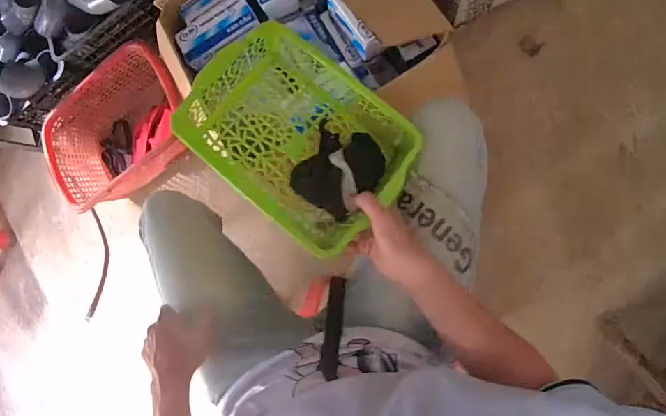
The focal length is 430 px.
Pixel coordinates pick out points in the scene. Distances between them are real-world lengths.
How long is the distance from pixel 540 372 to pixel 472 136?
1.117 ft

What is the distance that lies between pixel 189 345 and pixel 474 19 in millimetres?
1041

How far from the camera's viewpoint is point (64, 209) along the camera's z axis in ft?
4.054

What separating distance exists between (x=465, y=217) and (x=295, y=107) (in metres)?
0.297

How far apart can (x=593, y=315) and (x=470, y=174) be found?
30.20 inches

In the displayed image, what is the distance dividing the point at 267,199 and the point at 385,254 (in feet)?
0.640

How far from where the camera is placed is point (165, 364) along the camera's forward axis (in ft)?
1.660

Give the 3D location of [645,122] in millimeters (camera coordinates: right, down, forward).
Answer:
(973, -229, 1057)

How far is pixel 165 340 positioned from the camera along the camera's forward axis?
0.535 meters

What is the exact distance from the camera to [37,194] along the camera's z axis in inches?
49.48

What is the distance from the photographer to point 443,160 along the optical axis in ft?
1.855

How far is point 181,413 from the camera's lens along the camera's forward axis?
0.474 metres

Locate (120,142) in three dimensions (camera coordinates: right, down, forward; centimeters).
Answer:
(-65.0, -18.6, 119.2)

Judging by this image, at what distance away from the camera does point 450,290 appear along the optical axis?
0.501 metres

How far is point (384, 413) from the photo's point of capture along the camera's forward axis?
33.4 cm

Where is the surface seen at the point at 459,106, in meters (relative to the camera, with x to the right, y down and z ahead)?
(0.181, -0.142, 0.584)

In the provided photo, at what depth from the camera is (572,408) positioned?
23.3 cm
